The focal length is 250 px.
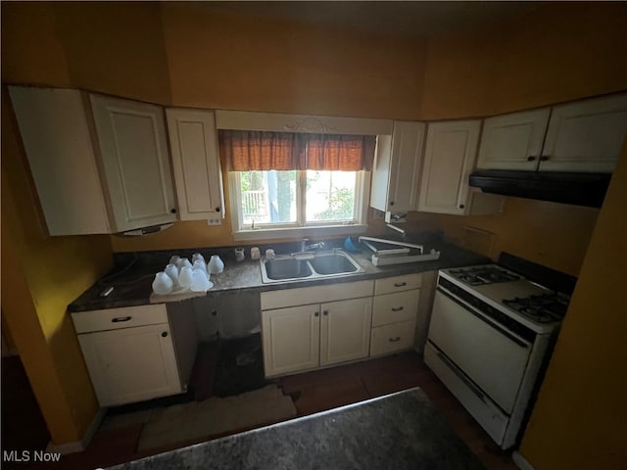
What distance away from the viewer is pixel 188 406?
5.89ft

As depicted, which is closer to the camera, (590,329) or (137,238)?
(590,329)

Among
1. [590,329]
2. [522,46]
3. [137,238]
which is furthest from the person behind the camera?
[137,238]

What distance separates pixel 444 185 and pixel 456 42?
3.19 feet

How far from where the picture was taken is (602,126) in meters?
1.22

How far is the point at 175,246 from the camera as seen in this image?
6.75 ft

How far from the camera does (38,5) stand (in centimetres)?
107

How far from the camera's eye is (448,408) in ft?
5.84

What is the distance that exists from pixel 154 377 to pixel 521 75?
3007mm

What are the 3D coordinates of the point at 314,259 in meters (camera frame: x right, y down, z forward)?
(0.01, 0.22, 2.24)

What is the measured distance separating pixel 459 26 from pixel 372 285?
1.86 meters

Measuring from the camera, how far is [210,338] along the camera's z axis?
2.39m

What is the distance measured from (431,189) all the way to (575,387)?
4.59ft

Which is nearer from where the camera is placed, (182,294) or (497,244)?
(182,294)

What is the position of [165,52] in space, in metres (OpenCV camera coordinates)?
(-0.89, -1.09, 1.51)

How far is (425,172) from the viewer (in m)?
2.03

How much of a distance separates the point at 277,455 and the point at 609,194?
1.57 metres

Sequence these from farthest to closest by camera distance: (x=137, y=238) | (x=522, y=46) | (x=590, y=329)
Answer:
(x=137, y=238), (x=522, y=46), (x=590, y=329)

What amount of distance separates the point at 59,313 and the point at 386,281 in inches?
80.1

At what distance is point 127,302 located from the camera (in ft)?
4.95

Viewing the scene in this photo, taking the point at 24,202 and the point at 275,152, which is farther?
the point at 275,152

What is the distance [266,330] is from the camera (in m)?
1.81

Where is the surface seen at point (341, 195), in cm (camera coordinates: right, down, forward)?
(26, -37, 236)
